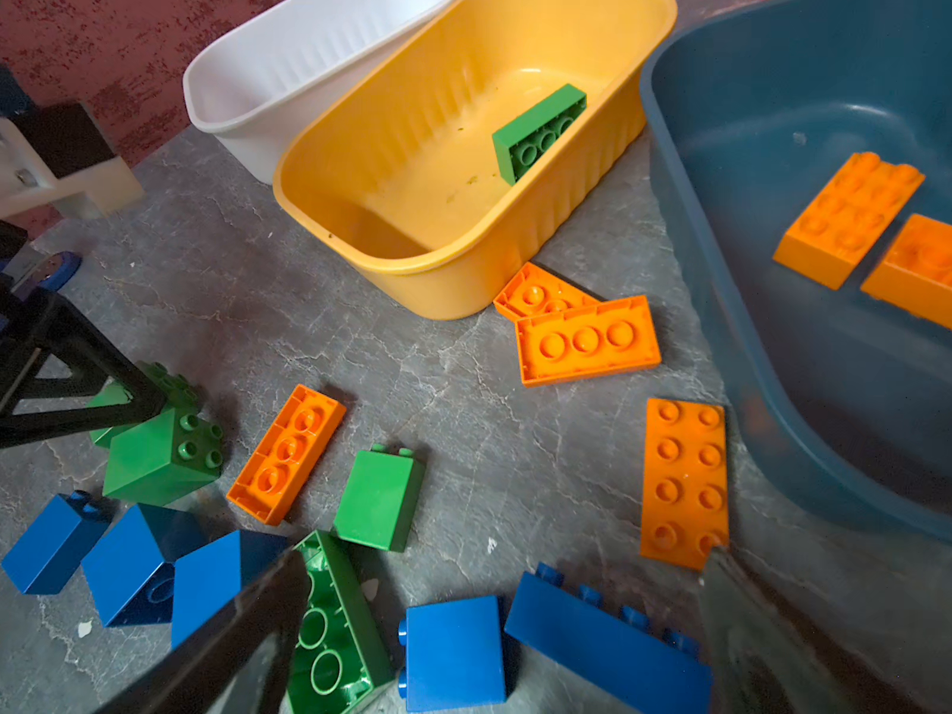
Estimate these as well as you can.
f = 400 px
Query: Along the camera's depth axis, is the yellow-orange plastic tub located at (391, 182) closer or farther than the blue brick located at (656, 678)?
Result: farther
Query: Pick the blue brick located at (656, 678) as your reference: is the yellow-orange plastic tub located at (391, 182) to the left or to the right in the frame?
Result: left
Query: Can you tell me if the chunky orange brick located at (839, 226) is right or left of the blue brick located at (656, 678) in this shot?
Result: right
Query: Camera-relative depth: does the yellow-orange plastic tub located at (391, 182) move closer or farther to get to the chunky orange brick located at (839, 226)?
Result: closer
